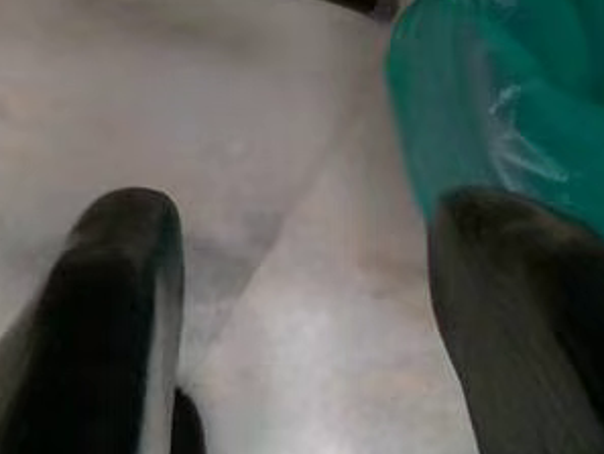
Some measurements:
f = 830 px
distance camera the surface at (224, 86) 68.4 centimeters
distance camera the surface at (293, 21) 69.5 centimeters
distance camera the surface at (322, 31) 69.6 centimeters
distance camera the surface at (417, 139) 48.8 centimeters
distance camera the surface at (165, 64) 68.2 centimeters
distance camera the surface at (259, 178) 67.8 centimeters
